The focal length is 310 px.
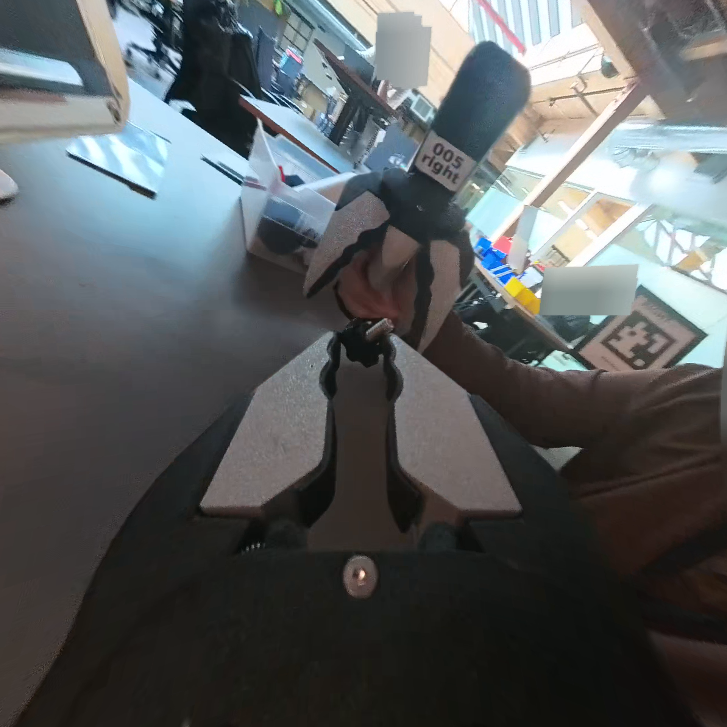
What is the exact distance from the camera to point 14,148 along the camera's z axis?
258 mm

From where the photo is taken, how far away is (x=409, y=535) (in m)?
0.223

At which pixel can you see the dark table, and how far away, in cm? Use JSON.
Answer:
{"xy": [138, 314], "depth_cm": 21.6}

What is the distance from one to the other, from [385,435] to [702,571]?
31.2 cm

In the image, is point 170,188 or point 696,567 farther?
point 170,188

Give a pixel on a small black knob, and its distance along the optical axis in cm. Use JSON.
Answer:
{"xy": [362, 352], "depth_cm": 14.0}

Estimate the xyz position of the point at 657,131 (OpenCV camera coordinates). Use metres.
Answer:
(3.182, -2.514, 3.301)

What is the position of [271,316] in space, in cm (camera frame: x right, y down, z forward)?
(-9.3, -4.8, 30.8)

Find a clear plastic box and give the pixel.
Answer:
(275, 212)

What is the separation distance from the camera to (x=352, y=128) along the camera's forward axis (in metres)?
3.162

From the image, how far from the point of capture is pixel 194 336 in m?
0.233

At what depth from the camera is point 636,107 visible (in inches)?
145.12

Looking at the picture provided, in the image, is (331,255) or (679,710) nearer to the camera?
(679,710)

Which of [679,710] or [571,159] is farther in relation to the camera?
[571,159]

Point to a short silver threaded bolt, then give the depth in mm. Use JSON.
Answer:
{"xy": [378, 327], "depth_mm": 135}

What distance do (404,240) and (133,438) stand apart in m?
0.215

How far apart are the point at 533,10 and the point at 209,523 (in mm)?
7153

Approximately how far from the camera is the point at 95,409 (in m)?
0.160

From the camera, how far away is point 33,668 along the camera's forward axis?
0.099m

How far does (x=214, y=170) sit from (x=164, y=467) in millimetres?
508

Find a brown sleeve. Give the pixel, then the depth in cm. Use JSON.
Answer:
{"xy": [590, 413], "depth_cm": 40.7}

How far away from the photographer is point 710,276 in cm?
323.8
